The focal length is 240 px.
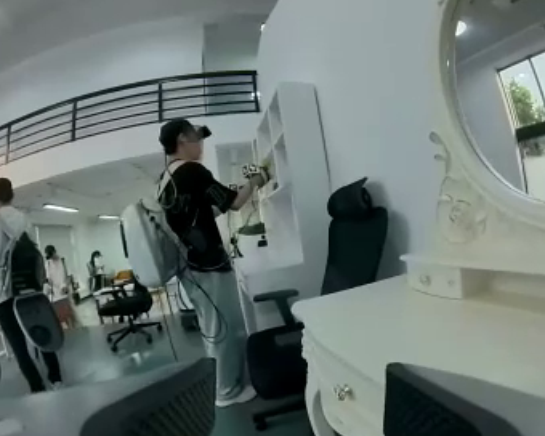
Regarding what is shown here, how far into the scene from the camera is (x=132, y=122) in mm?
3464

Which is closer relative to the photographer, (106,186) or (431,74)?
(431,74)

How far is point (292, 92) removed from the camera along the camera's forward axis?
147.3cm

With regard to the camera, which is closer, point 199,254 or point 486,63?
point 486,63

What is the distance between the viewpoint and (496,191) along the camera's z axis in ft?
1.281

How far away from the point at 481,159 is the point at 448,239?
8.73 inches

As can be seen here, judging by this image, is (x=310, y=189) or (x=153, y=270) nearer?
(x=153, y=270)

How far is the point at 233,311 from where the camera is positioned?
1242 millimetres

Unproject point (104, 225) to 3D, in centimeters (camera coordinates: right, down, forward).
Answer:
(-333.7, 7.0, 443.6)

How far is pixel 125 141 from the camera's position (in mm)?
3392

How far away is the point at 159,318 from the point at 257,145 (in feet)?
8.698

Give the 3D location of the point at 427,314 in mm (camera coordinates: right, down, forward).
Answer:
(302, 186, 393)

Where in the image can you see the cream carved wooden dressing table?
[544,364]

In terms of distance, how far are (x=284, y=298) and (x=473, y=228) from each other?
976 millimetres

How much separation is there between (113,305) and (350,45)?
9.820 ft

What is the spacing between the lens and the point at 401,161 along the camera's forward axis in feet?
2.681

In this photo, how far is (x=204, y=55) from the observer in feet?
12.369

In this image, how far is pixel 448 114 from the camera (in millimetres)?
491
